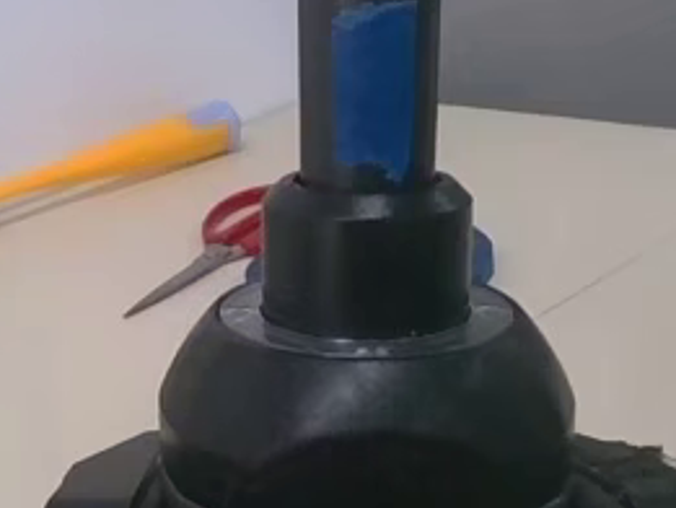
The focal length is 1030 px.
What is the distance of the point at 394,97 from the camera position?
0.245 feet

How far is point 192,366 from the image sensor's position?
0.264 ft

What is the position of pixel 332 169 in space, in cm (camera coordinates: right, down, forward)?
(-0.1, -0.6, 7.7)

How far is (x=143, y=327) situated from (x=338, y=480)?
398 mm

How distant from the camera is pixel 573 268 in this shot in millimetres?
450

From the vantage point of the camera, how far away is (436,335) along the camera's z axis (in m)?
0.08

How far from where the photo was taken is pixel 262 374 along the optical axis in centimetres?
7.5

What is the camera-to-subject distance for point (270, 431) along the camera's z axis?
0.07 meters

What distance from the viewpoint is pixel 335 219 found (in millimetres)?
75

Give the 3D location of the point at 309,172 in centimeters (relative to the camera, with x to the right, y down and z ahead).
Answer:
(-0.2, -0.6, 7.9)

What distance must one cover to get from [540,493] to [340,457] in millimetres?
16

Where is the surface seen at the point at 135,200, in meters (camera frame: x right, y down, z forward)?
(-0.128, -0.032, 0.650)

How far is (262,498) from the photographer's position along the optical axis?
7.2 cm

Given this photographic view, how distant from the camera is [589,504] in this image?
0.255 ft
